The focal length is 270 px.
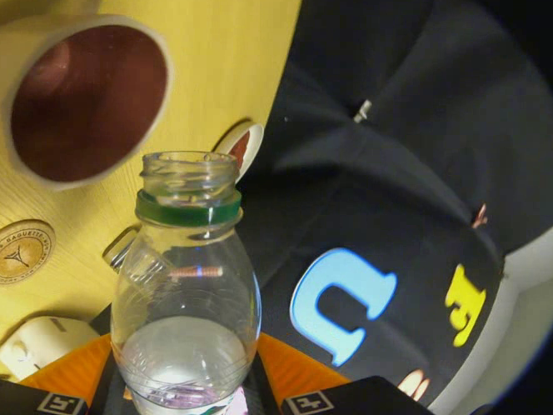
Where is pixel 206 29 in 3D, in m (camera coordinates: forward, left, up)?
(0.261, 0.062, 0.252)

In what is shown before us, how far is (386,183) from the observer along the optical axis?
946mm

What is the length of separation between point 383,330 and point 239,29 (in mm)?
878

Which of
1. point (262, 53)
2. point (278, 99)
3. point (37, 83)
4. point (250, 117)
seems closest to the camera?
point (37, 83)

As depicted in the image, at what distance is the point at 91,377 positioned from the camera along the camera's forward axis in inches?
2.70

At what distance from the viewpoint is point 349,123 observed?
96.4 cm

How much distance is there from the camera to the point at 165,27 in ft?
0.67

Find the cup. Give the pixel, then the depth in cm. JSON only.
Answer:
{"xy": [63, 100], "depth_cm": 11.7}

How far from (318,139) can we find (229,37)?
0.66 meters

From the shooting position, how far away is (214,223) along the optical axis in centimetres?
8.2

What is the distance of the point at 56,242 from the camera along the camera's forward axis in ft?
0.81

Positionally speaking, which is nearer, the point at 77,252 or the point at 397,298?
the point at 77,252

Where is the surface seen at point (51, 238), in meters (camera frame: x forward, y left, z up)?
(0.229, 0.250, -0.040)

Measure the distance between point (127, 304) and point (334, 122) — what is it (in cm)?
101.1

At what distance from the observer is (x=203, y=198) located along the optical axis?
8.0cm

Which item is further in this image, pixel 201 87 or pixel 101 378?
pixel 201 87

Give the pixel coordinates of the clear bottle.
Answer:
(186,300)

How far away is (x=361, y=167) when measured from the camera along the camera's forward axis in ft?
3.11

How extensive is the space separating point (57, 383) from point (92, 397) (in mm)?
18
